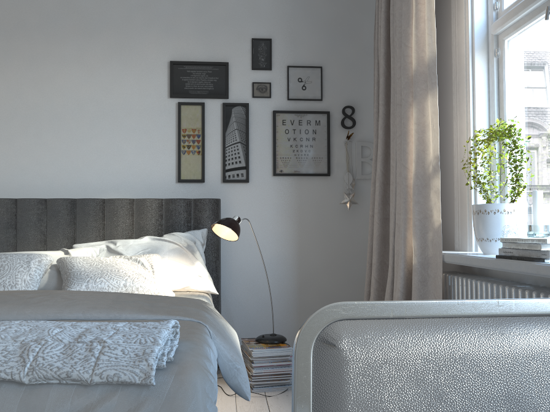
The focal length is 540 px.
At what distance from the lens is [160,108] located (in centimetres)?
341

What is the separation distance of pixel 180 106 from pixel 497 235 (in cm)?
206

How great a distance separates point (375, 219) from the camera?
301cm

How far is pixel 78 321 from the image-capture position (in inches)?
73.0

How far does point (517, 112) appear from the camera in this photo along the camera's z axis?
2401mm

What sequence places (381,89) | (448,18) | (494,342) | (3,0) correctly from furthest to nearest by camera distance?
(3,0) → (381,89) → (448,18) → (494,342)

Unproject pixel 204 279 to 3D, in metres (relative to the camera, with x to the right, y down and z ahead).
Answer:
(-0.38, 0.39, 2.92)

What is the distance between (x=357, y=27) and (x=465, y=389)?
340cm

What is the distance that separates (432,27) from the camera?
2465 mm

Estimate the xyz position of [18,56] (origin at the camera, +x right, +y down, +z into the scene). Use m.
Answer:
(-1.57, -0.91, 3.34)

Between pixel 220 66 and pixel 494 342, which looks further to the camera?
pixel 220 66

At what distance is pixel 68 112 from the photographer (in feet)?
11.0

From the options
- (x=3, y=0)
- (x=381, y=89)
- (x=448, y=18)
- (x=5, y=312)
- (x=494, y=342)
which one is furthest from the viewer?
(x=3, y=0)

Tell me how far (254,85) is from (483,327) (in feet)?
10.3

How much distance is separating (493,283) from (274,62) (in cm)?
203

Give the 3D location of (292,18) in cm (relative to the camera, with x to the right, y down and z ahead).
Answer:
(11, -121, 351)

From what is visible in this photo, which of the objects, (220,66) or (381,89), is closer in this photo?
(381,89)

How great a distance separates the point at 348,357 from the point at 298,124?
311 centimetres

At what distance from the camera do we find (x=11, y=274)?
2.48 meters

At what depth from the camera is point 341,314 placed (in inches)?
17.9

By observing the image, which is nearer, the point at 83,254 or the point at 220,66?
the point at 83,254

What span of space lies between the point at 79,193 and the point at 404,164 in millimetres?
1955

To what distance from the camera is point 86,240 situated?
3.17 m
